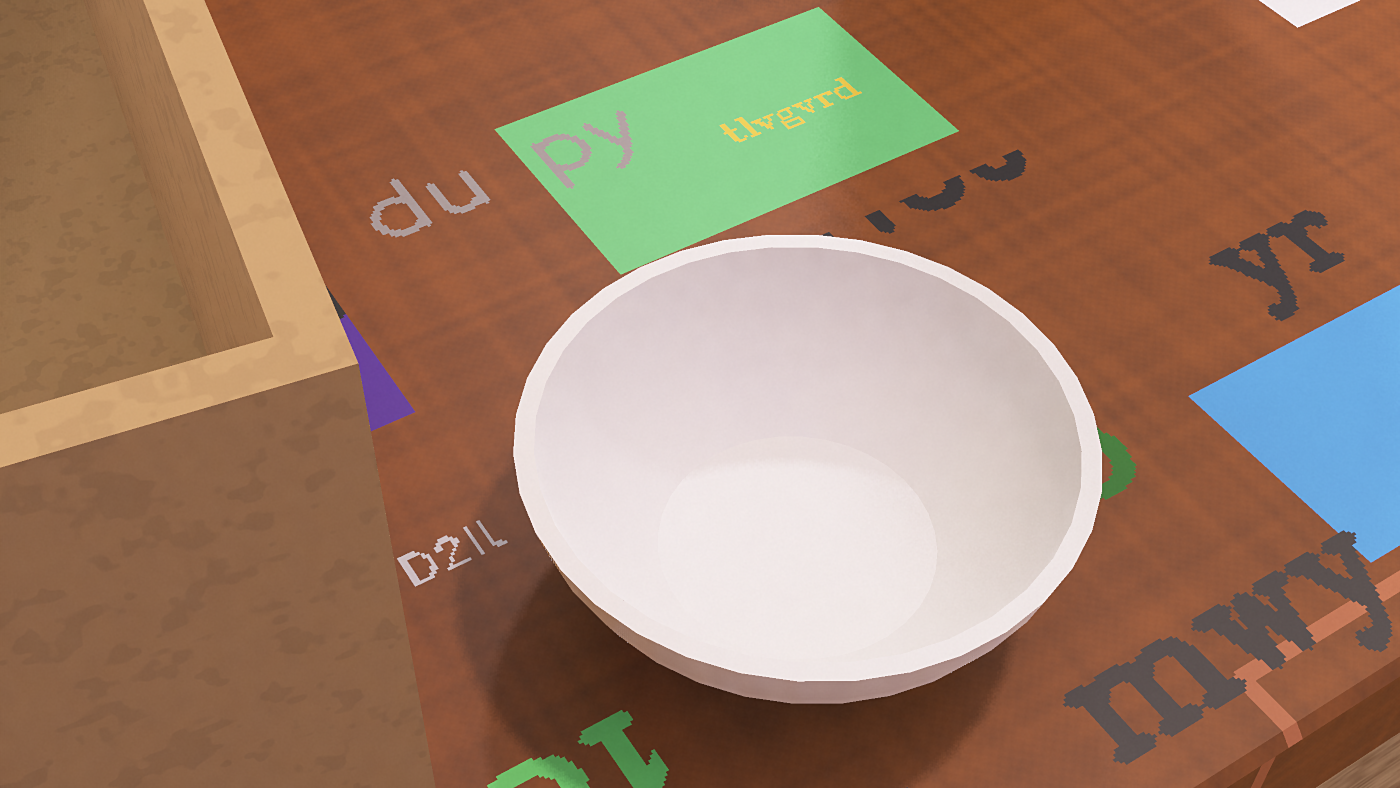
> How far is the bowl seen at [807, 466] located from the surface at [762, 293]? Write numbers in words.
Three centimetres.
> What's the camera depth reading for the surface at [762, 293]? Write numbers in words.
Thirty centimetres.
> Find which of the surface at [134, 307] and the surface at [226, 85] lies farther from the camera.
The surface at [134, 307].
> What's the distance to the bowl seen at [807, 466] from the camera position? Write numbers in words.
Thirty centimetres.
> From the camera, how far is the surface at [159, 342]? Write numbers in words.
Thirty-one centimetres.
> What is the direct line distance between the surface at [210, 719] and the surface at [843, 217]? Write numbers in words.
Nineteen centimetres.
